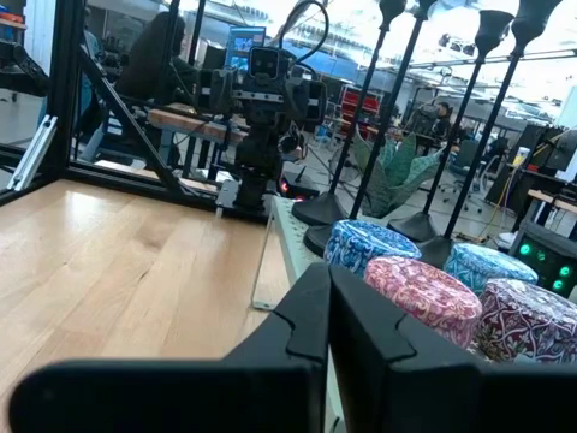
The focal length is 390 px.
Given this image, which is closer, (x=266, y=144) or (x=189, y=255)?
(x=189, y=255)

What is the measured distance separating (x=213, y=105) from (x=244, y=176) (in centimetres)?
20.0

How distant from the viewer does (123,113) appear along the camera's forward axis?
684 mm

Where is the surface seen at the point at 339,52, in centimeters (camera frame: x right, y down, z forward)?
(56.7, -181.5, 427.7)

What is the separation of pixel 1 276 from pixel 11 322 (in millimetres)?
84

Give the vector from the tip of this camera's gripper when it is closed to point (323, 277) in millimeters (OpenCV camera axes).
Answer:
(-3, -3, -14)

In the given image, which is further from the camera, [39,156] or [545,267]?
[545,267]

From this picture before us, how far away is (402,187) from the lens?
629 millimetres

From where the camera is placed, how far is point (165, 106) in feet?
6.522

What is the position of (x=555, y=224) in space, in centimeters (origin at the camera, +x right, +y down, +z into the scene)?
(245.6, 7.1, 351.3)

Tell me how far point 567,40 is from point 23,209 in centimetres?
514.1

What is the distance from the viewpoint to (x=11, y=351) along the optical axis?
0.311 m

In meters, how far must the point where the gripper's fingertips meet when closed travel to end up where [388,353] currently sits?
0.049

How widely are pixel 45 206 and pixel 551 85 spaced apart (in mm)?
5088

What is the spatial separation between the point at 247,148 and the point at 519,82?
15.683 feet

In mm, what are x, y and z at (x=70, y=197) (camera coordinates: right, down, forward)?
(-355, -30, 636)

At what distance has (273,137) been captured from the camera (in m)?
0.699

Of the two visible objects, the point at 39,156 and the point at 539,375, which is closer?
the point at 539,375

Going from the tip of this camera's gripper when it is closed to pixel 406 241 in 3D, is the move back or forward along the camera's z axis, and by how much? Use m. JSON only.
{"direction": "forward", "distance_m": 0.157}

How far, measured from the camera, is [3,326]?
33.4cm

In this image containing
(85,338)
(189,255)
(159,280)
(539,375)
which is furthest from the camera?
(189,255)

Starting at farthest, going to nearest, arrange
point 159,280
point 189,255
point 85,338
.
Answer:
1. point 189,255
2. point 159,280
3. point 85,338

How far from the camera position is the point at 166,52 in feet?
6.362

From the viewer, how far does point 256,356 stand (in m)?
0.059

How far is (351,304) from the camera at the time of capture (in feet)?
0.260

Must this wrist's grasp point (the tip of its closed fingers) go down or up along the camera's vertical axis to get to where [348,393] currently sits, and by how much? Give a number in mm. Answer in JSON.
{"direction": "down", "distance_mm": 20}

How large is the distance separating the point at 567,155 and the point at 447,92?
59.53 inches
